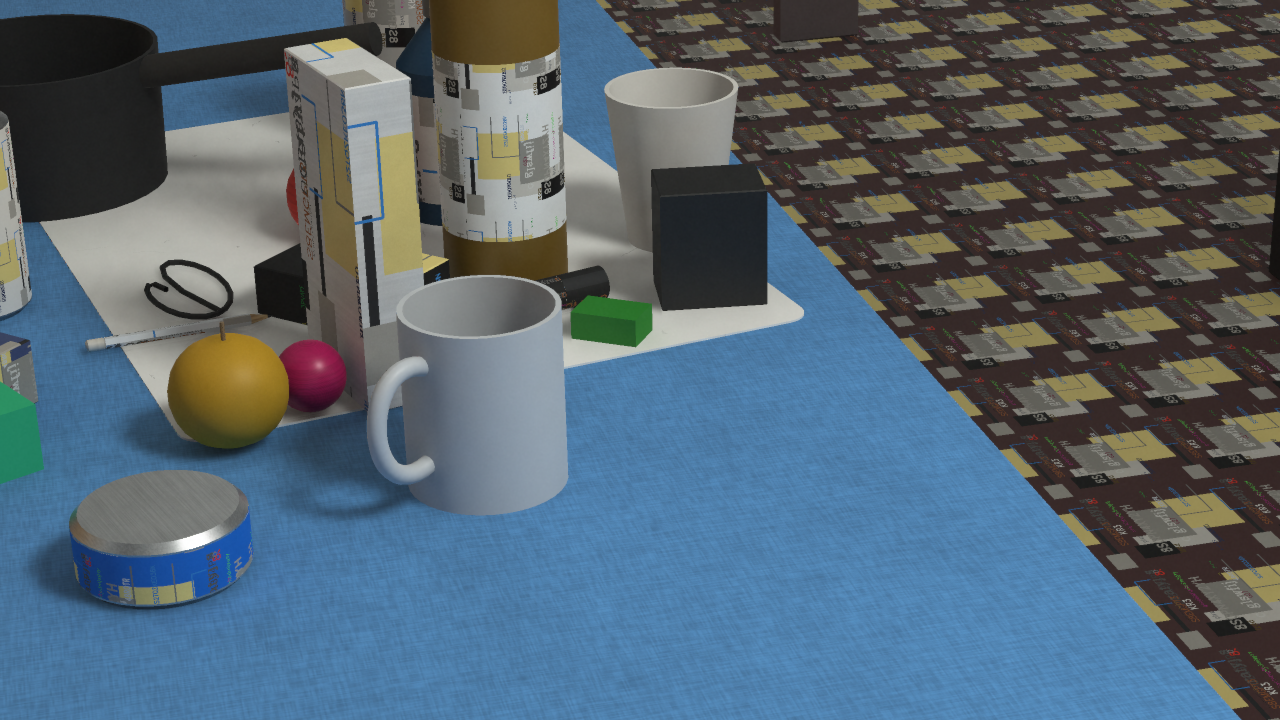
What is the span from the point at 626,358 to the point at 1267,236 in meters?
2.599

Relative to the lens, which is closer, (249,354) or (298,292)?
(249,354)

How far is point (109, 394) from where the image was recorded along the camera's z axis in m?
1.373

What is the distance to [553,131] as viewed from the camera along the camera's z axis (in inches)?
57.21

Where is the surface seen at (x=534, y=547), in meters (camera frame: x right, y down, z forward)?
(-0.052, 0.092, 1.197)

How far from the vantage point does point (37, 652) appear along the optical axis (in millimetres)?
1116

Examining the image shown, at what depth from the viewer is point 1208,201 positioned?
3947 mm

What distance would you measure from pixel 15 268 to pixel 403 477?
382 mm

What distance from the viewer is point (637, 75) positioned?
156.2cm

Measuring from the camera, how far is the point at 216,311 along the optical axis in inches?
57.80

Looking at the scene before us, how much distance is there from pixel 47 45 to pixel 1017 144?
2.707m

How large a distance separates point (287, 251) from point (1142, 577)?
159.8cm

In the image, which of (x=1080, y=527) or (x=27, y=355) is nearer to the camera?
(x=27, y=355)

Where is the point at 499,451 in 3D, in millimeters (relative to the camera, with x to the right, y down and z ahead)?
(-70, 46, 1216)

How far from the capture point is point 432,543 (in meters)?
1.203

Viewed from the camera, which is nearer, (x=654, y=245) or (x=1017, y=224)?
(x=654, y=245)

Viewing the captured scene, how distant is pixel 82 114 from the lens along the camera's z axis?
1.607 m
